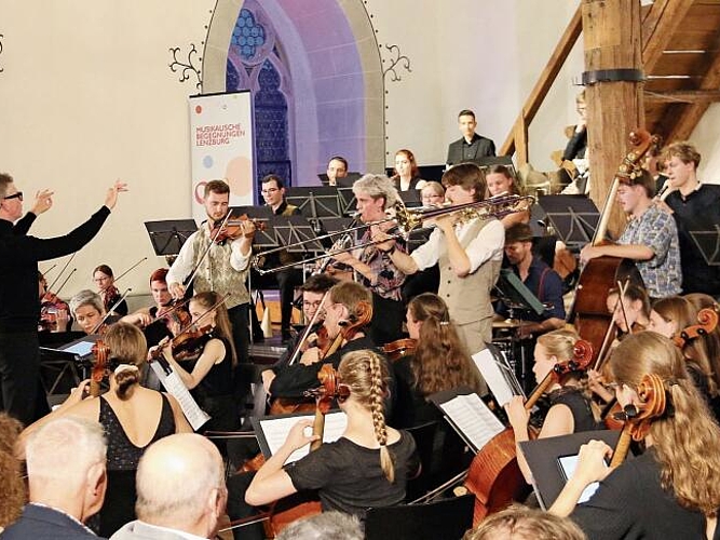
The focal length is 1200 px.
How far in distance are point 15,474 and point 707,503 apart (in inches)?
66.9

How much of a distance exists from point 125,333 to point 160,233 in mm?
4012

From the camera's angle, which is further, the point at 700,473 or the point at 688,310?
the point at 688,310

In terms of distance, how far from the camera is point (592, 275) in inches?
250

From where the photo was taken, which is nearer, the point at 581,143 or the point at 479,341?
the point at 479,341

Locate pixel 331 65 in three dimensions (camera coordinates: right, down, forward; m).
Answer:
(-0.29, -2.08, 12.18)

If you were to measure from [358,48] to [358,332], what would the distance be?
724 cm

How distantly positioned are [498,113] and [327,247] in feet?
14.7

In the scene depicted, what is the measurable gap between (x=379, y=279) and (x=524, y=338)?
0.84m

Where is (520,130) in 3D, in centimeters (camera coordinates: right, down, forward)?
(144, -125, 1068)

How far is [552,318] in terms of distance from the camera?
657cm

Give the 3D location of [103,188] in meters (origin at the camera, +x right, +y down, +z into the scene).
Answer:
(-2.23, -0.71, 10.39)

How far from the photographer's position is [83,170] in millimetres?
10341

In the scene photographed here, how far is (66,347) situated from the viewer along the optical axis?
6.04 meters

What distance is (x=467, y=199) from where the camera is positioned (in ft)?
18.5

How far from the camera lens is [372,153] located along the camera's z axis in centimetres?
1201

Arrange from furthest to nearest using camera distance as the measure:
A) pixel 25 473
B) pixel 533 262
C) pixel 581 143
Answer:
1. pixel 581 143
2. pixel 533 262
3. pixel 25 473

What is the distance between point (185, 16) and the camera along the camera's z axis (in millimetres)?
10889

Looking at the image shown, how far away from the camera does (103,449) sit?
111 inches

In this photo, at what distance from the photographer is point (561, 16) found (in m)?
11.1

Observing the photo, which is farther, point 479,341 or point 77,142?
point 77,142

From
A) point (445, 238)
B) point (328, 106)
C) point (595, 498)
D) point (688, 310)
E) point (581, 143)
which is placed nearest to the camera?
point (595, 498)

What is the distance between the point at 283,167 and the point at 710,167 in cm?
489
